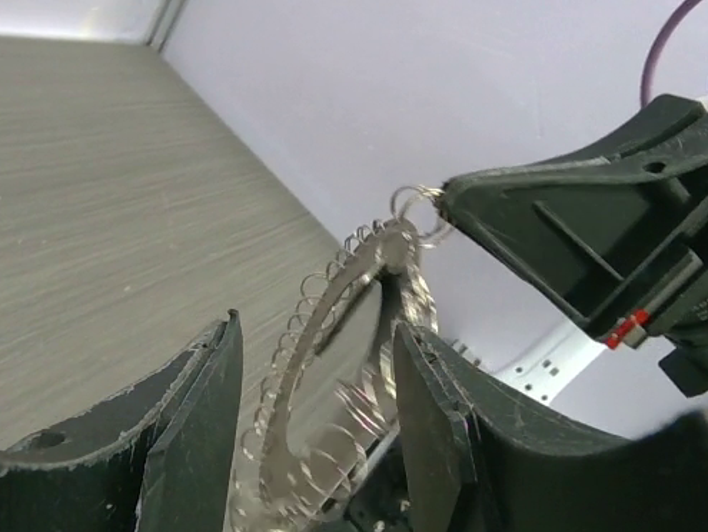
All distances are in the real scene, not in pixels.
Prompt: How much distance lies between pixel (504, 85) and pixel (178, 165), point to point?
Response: Close to 44.6 cm.

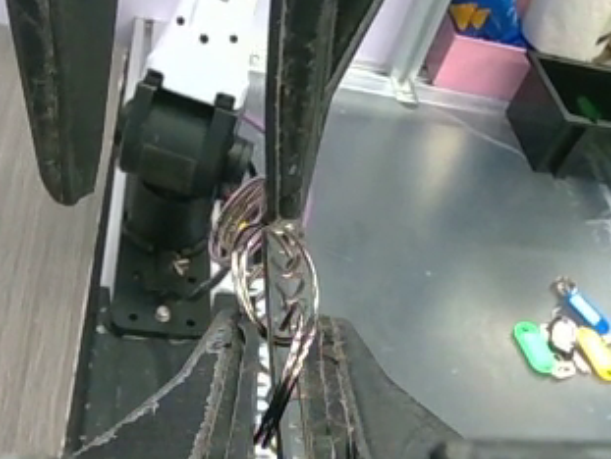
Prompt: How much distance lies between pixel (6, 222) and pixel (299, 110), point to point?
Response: Close to 49.8 cm.

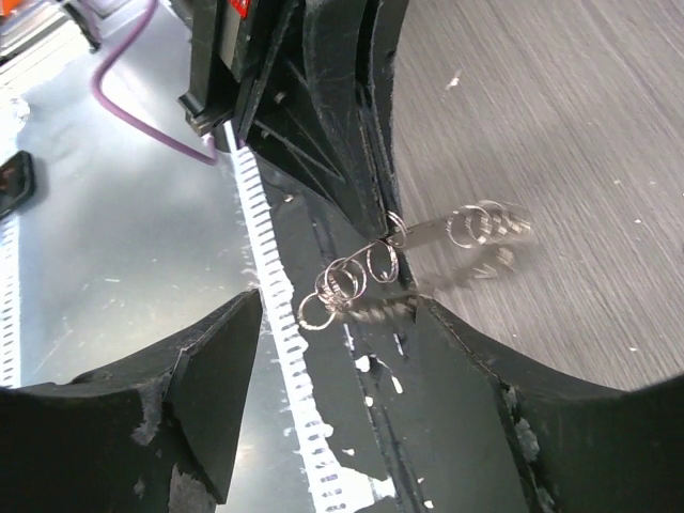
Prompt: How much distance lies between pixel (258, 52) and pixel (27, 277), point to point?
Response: Close to 55.1 cm.

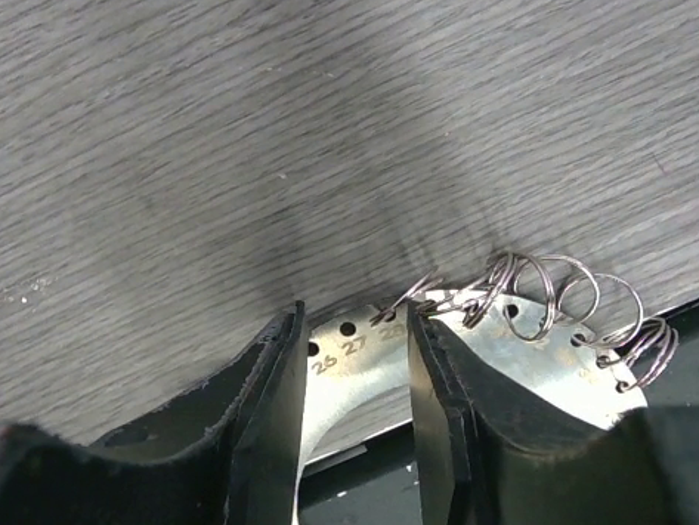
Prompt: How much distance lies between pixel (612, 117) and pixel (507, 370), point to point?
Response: Close to 7.4 cm.

